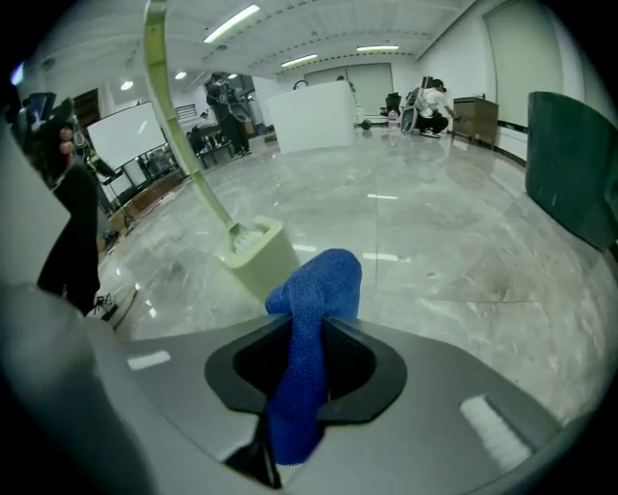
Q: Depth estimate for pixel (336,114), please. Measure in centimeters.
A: ~98.0cm
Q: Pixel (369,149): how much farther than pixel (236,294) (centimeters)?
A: ~69.0cm
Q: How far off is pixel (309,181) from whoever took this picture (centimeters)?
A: ~59.5cm
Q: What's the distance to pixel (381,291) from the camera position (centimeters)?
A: ~19.9cm
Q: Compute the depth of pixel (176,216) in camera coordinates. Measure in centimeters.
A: ~72.7cm
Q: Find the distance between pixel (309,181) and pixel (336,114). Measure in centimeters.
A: ~91.5cm
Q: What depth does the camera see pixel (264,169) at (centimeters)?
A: ~97.4cm
